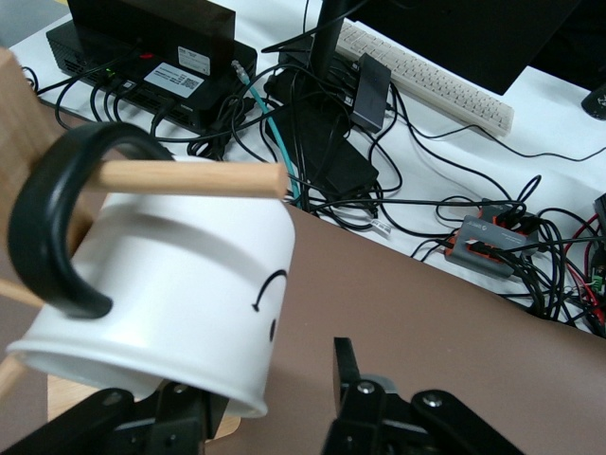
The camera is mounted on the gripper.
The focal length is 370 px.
the keyboard distance to camera - 28.9 inches
the spot at x=325, y=195 camera distance - 20.9 inches
